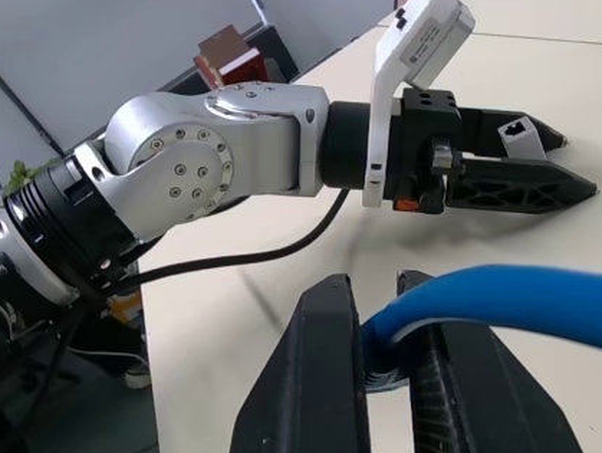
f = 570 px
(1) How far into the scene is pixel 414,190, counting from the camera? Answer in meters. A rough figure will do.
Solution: About 0.28m.
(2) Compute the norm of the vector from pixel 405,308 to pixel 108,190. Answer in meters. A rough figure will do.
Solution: That's roughly 0.22m.
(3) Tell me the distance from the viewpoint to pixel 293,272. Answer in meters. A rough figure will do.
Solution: 0.37m from the camera.
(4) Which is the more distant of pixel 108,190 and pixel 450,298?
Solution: Pixel 108,190 is deeper.
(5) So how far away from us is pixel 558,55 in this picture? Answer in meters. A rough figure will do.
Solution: Depth: 0.40m.
